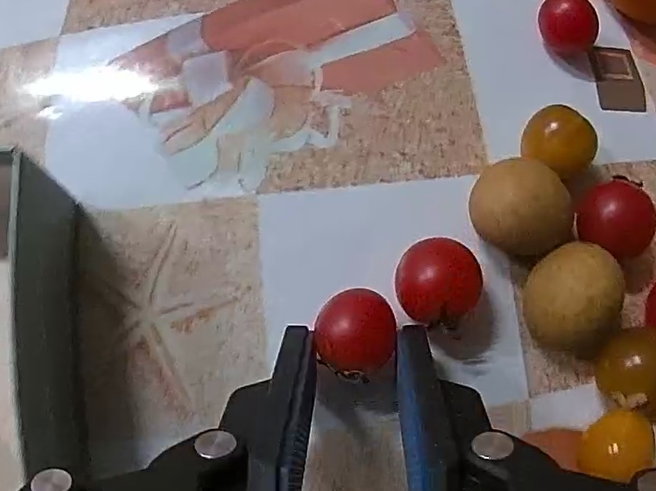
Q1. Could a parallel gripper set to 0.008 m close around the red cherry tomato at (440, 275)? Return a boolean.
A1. false

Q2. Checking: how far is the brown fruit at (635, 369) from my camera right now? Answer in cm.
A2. 11.6

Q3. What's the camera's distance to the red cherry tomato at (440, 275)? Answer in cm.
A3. 12.1

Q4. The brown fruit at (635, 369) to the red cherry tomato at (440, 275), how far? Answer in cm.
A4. 5.6

